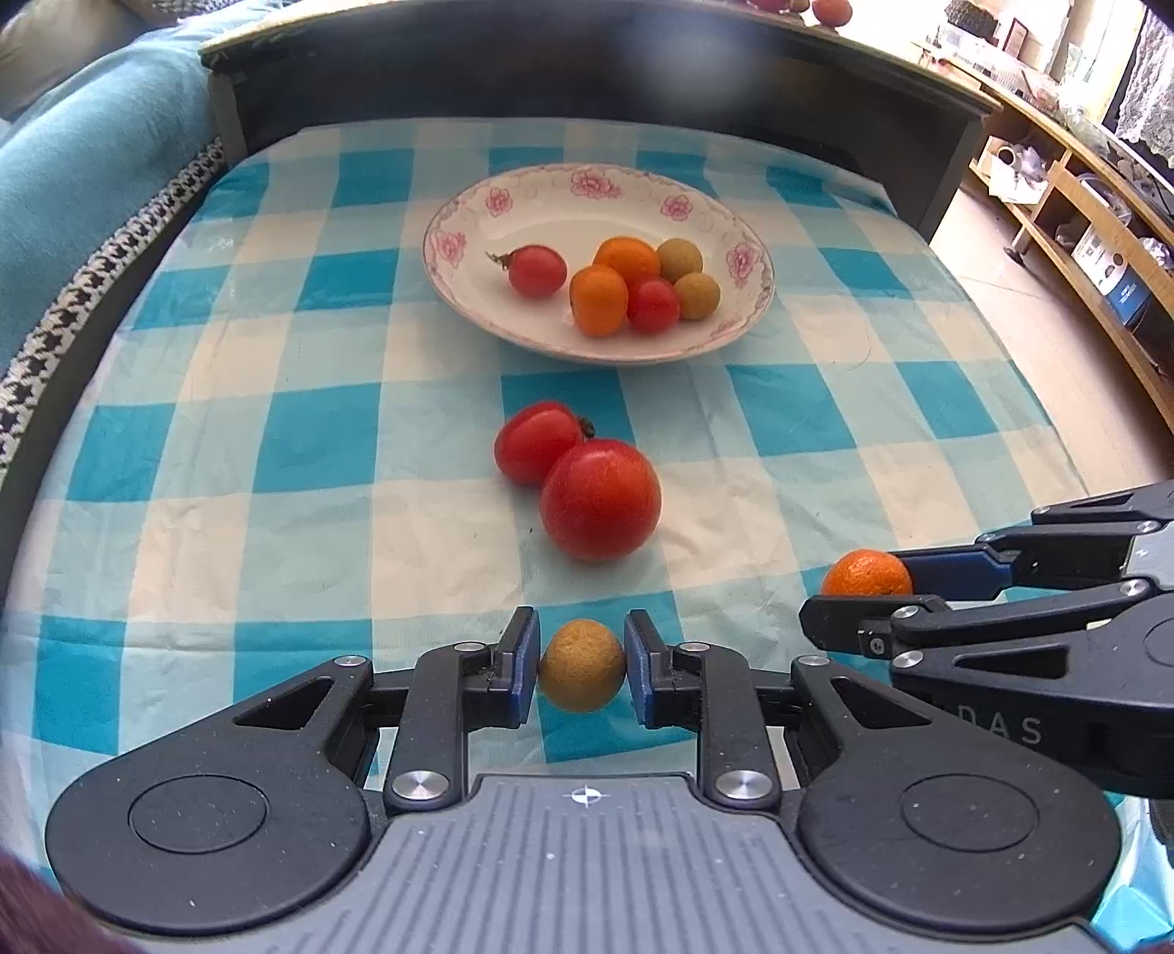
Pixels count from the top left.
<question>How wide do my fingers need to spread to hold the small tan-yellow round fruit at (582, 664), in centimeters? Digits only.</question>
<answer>2.2</answer>
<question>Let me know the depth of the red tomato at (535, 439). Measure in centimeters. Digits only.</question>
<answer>20.4</answer>
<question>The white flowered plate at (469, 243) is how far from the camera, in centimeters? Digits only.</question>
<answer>27.4</answer>
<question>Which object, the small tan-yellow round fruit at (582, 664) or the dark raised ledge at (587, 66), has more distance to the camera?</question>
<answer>dark raised ledge</answer>
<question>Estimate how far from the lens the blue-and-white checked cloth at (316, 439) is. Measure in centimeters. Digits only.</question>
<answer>21.7</answer>
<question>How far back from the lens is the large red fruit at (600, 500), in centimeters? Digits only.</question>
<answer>18.1</answer>
